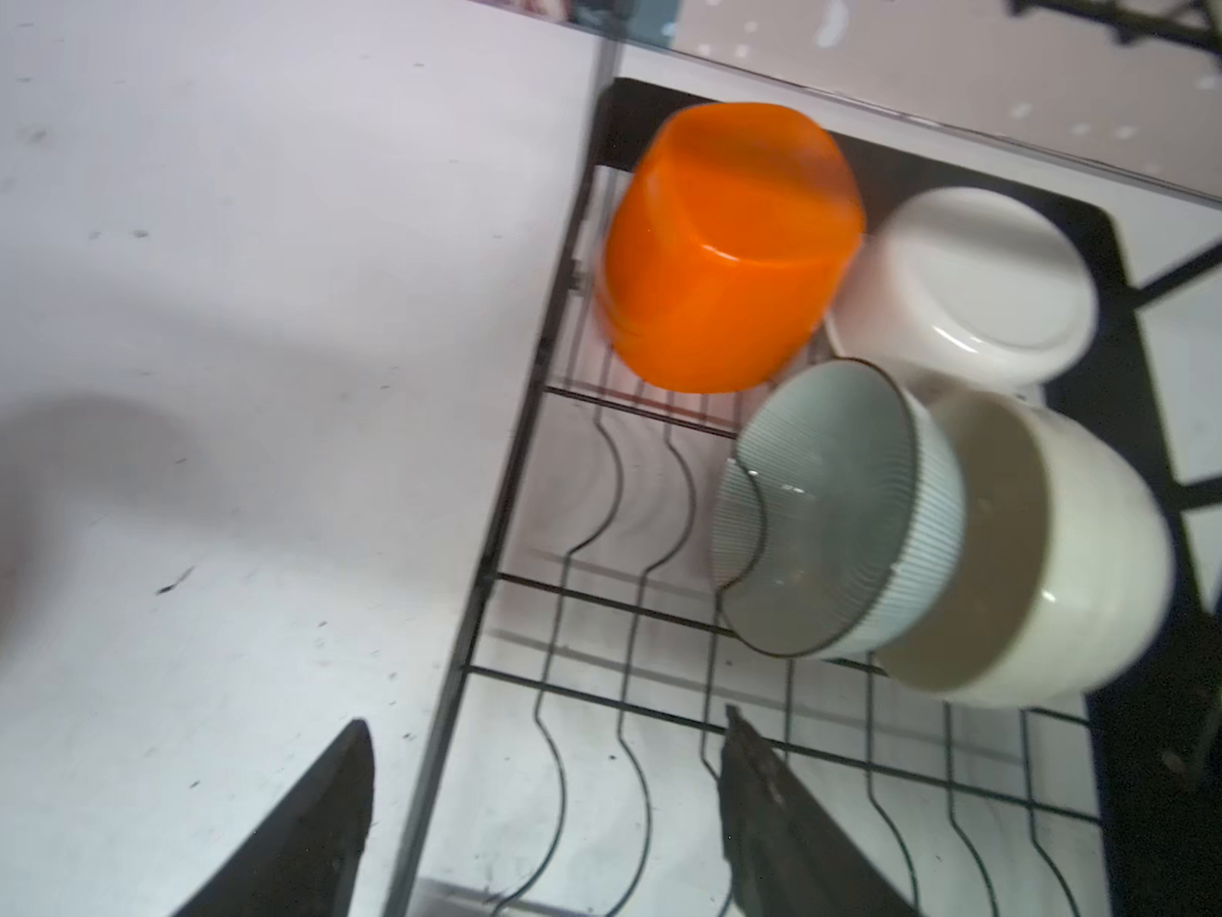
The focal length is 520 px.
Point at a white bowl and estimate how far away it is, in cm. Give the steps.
Position in the image: (1049, 609)
Opposite edges: (1006, 706), (1068, 419)
Span in the image = sqrt((1068 - 1006)^2 + (706 - 419)^2) = 294 px
Physical span: about 9.2 cm
Depth = focal length * physical span / span in the image = 520 * 9.2 / 294 = 16.3 cm
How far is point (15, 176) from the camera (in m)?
0.303
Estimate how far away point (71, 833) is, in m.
0.204
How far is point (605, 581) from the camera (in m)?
0.253
